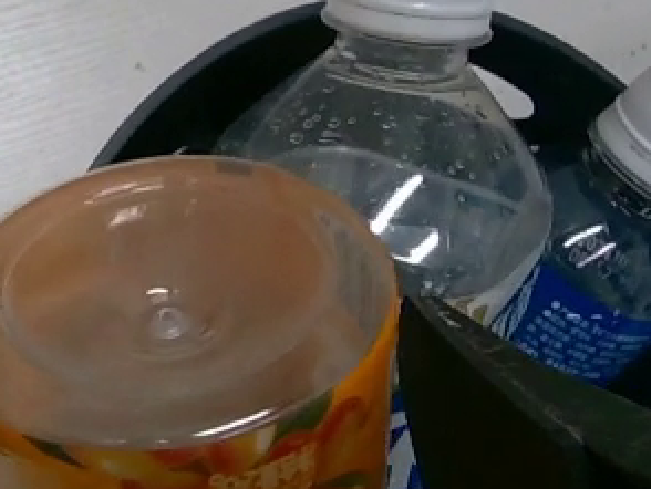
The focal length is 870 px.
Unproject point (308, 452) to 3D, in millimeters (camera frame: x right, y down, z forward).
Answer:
(-3, 28, 120)

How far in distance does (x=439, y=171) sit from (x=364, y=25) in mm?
31

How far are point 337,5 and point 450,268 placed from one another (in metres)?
0.054

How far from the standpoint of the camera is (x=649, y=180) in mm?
213

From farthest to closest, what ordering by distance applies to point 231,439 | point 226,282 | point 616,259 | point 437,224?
1. point 616,259
2. point 437,224
3. point 226,282
4. point 231,439

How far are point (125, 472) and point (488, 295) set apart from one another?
8.5 cm

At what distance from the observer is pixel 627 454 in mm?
85

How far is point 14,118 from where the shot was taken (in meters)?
0.397

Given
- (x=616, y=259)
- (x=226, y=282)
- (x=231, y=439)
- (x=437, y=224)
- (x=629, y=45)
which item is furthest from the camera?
(x=629, y=45)

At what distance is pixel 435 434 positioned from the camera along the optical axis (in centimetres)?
13.2

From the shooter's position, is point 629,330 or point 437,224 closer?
point 437,224

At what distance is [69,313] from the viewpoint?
0.415ft

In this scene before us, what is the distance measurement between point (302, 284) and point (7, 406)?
1.82 inches

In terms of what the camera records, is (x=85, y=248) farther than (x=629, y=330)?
No

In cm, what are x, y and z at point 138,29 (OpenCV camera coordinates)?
(-9.5, -10.9, 42.9)

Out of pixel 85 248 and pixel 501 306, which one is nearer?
pixel 85 248

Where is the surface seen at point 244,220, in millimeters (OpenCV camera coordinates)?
(-13, -4, 141)

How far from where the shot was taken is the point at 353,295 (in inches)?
5.13

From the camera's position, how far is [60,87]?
408 millimetres

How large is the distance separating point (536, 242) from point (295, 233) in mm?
63

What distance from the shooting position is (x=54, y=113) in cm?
40.6

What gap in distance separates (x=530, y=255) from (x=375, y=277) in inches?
2.24

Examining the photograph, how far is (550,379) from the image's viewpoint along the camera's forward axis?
0.108 meters
